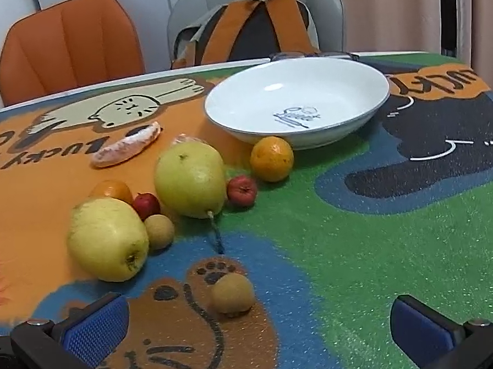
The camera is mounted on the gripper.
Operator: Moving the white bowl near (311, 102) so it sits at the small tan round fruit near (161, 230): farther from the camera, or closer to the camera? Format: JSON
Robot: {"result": "closer"}
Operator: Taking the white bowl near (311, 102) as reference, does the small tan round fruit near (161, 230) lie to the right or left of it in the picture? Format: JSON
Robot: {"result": "left"}
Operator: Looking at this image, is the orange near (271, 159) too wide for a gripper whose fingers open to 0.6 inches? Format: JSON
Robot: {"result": true}
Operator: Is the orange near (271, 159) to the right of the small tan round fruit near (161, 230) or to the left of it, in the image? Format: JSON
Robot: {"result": "right"}
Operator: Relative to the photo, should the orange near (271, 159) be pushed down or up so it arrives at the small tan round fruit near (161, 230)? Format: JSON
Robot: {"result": "down"}
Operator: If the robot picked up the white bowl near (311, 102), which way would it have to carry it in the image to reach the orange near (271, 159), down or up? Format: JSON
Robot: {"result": "down"}
